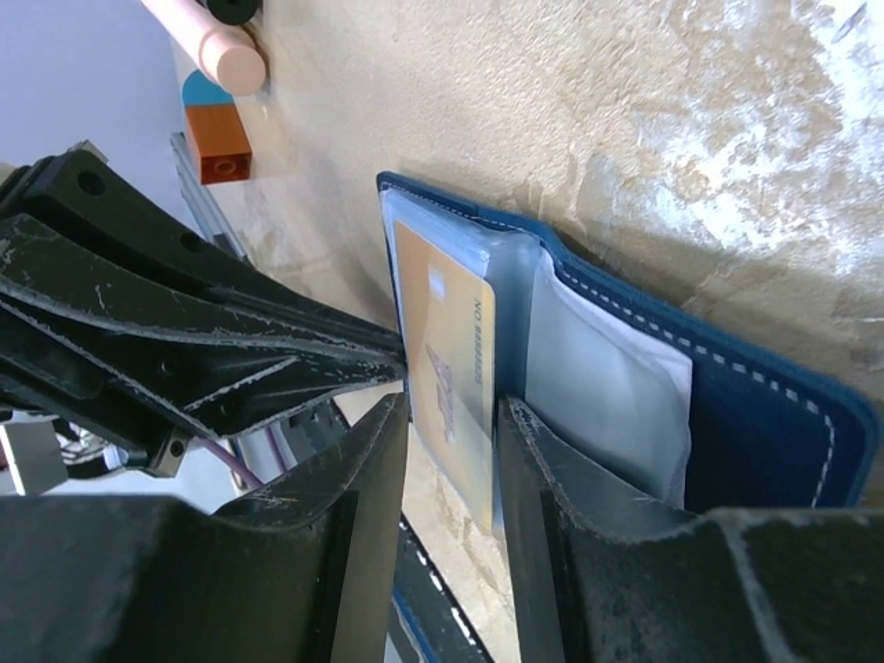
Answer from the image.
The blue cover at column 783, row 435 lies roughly 0.085 m from the fingertips.
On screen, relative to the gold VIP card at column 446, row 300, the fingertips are lower.
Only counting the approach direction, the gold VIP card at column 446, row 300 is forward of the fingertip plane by 0.018 m.
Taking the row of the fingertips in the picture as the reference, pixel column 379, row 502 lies below it.
